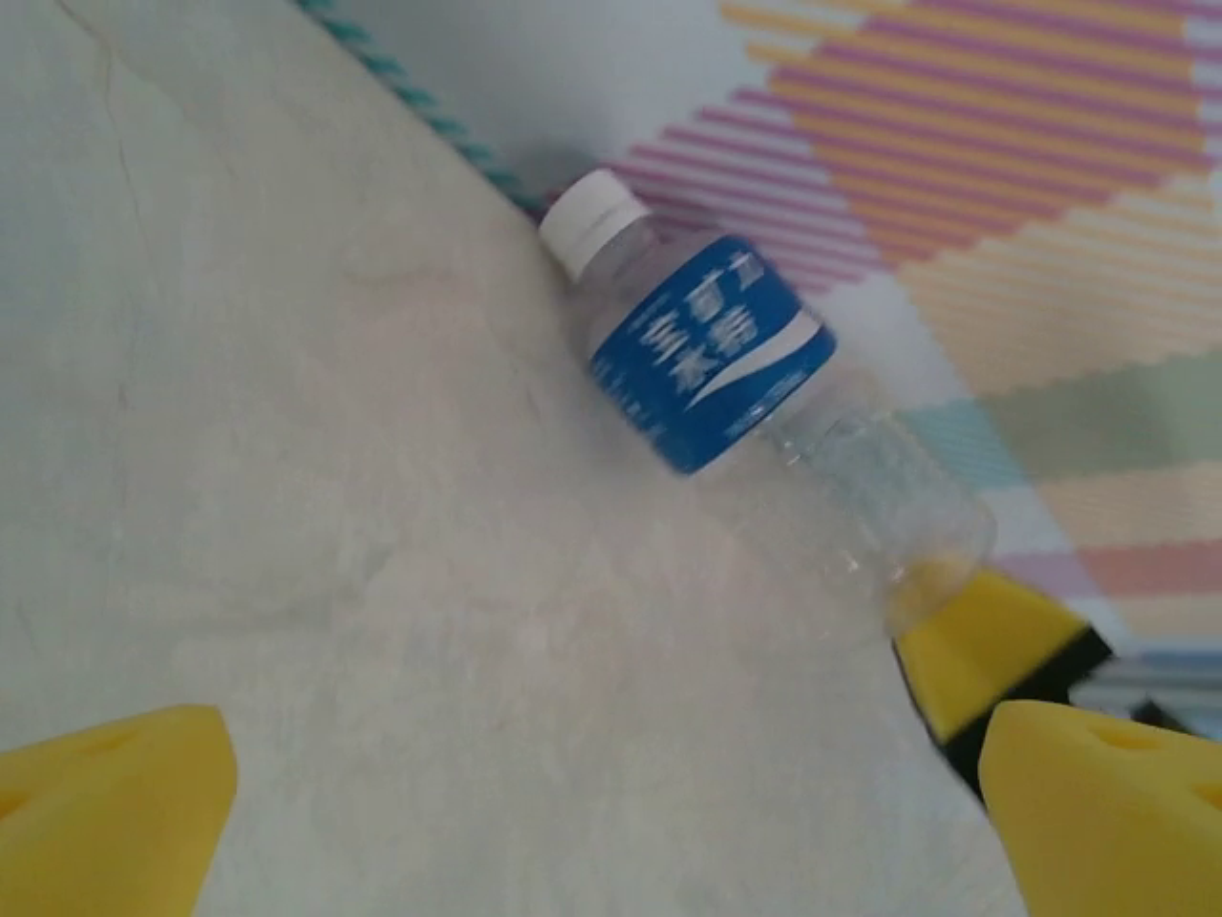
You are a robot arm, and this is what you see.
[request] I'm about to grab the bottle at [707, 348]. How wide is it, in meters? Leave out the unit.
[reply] 0.061
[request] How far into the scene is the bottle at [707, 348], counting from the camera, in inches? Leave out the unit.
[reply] 8.5
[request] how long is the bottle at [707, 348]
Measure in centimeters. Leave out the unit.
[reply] 17.1
